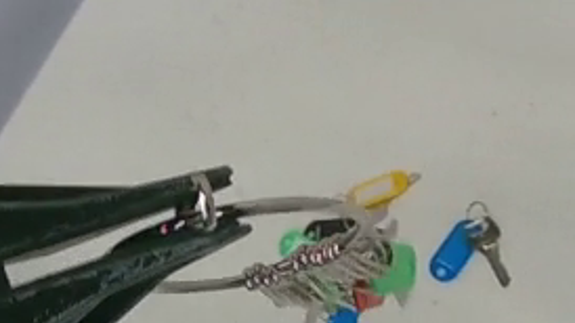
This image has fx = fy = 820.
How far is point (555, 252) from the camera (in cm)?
53.5
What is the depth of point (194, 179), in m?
0.204
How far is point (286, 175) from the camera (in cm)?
63.6
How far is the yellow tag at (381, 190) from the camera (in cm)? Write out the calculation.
Actual span ≈ 5.2 cm
Edges: (353, 202), (419, 175)
Span in pixels = √((419 - 353)² + (202 - 175)²) = 71 px
Depth = focal length × actual span / span in pixels = 820 × 5.2 / 71 = 60.1 cm
